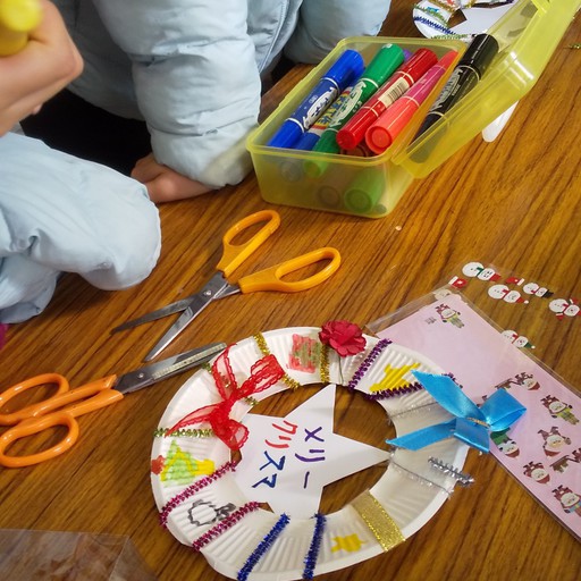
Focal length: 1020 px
| the star-shaped cutout at column 299, row 456 ↔ the red ribbon bow at column 230, row 397 distance | 6.1 centimeters |
| d(the blue ribbon bow at column 464, row 414, the black marker at column 462, row 78) | 28.5 centimeters |
| the red ribbon bow at column 230, row 397 observed depth | 66.4 centimeters |
| sensor-to-yellow-handled scissors at column 243, row 283 distance | 73.7 centimeters |
| depth to the black marker at column 462, row 78 | 77.5 centimeters |
| closer to camera (the point at column 395, row 293 vs the blue ribbon bow at column 464, row 414) | The blue ribbon bow at column 464, row 414 |
